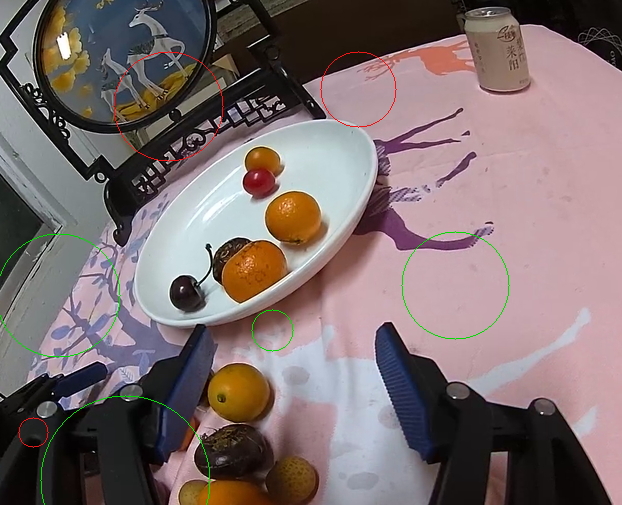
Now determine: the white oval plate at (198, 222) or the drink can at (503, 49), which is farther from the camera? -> white oval plate
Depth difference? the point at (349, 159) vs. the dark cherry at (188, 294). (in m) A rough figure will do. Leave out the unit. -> 0.04
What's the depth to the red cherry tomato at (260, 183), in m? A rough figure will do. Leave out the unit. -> 0.31
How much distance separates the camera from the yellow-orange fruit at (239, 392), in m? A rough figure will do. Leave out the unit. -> 0.16
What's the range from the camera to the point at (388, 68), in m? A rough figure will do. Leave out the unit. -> 0.43
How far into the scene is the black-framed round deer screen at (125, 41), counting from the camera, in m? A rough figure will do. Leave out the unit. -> 0.33
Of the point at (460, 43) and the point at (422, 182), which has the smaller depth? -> point at (422, 182)
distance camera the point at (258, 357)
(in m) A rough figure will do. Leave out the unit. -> 0.20
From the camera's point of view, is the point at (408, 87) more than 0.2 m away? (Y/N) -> Y.
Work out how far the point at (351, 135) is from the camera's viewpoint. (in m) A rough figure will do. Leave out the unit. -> 0.28
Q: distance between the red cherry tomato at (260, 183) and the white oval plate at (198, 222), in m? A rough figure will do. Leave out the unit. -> 0.10
